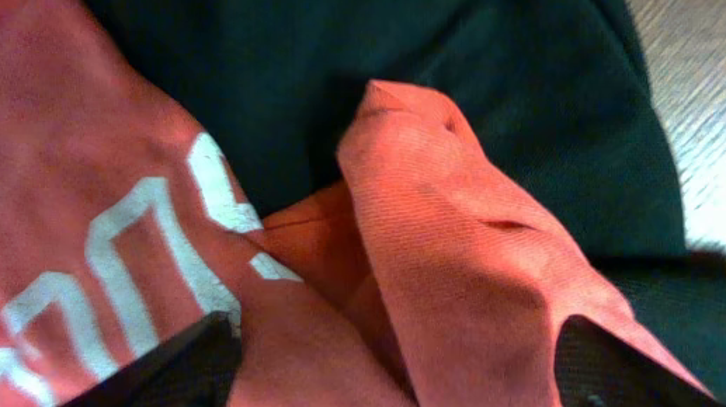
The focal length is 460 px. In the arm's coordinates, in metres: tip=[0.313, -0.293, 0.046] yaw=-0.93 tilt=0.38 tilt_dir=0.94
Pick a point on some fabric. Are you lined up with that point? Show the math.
Fabric: pixel (400, 292)
Where the gripper would land: (400, 313)
Gap right in the picture ≈ 0.000 m
Gap up in the picture ≈ 0.005 m
Picture right, in the arm's axes = (cos(yaw), sin(yaw)) = (cos(-0.93), sin(-0.93)) = (0.598, -0.802)
Picture up, in the arm's axes = (-sin(yaw), cos(yaw)) = (0.802, 0.598)
Move = gap right · picture right + gap up · picture up = 0.000 · (0.598, -0.802) + 0.005 · (0.802, 0.598) = (0.004, 0.003) m
Goal = tip + move = (0.313, -0.293) + (0.004, 0.003) = (0.317, -0.290) m
Length of the move = √(0.004² + 0.003²) = 0.005 m
Lined up (within 0.02 m)? 0.005 < 0.02, so yes
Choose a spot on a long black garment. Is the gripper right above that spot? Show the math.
Long black garment: pixel (260, 11)
Where the gripper would land: (400, 313)
Gap right in the picture ≈ -0.043 m
Gap up in the picture ≈ 0.078 m
Picture right, in the arm's axes = (cos(yaw), sin(yaw)) = (cos(-0.93), sin(-0.93)) = (0.598, -0.802)
Picture up, in the arm's axes = (-sin(yaw), cos(yaw)) = (0.802, 0.598)
Move = gap right · picture right + gap up · picture up = -0.043 · (0.598, -0.802) + 0.078 · (0.802, 0.598) = (0.037, 0.081) m
Goal = tip + move = (0.313, -0.293) + (0.037, 0.081) = (0.350, -0.212) m
Length of the move = √(0.037² + 0.081²) = 0.089 m
Lined up (within 0.02 m)? 0.089 ≥ 0.02, so no
